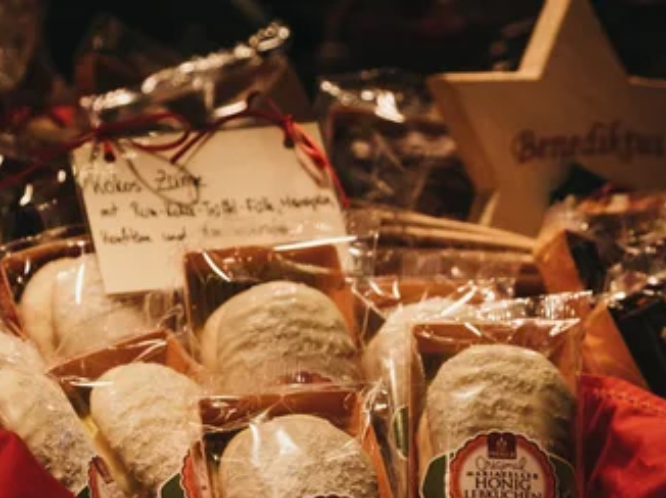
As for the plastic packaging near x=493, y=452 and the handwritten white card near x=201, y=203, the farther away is the handwritten white card.
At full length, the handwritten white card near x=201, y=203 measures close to 5 in.
